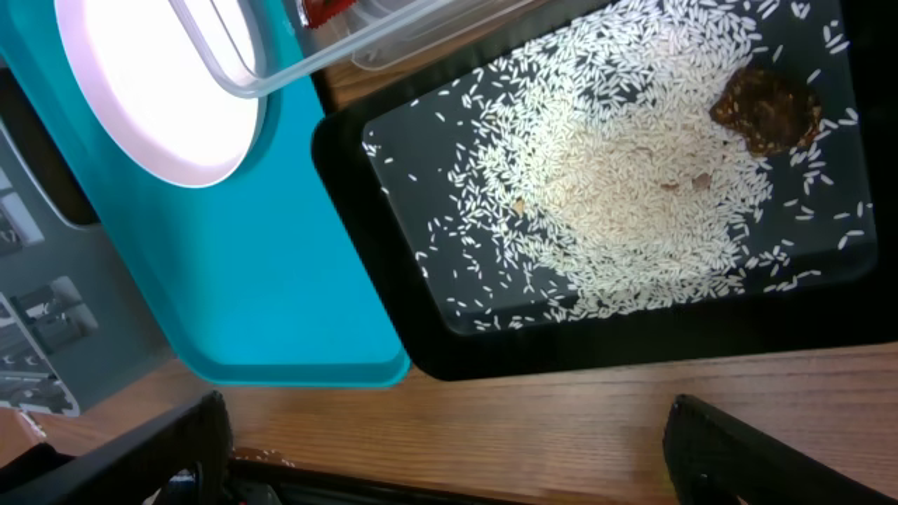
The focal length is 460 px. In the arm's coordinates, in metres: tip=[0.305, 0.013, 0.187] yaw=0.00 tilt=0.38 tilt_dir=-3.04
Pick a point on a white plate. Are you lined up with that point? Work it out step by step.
White plate: pixel (183, 125)
Going straight down, the gripper lands at: (575, 172)
Offset right in the picture: about -0.299 m
Offset up in the picture: about 0.002 m
Picture right, in the arm's axes = (cos(yaw), sin(yaw)) = (cos(0.00), sin(0.00)) = (1.000, 0.000)
Picture up, in the arm's axes = (-sin(yaw), cos(yaw)) = (0.000, 1.000)
Move = offset right * picture right + offset up * picture up = -0.299 * (1.000, 0.000) + 0.002 * (0.000, 1.000) = (-0.299, 0.002) m
Goal = tip + move = (0.305, 0.013) + (-0.299, 0.002) = (0.006, 0.015) m
Length of the move = sqrt((-0.299)^2 + 0.002^2) = 0.299 m
Lined up (within 0.02 m)? 0.299 >= 0.02, so no
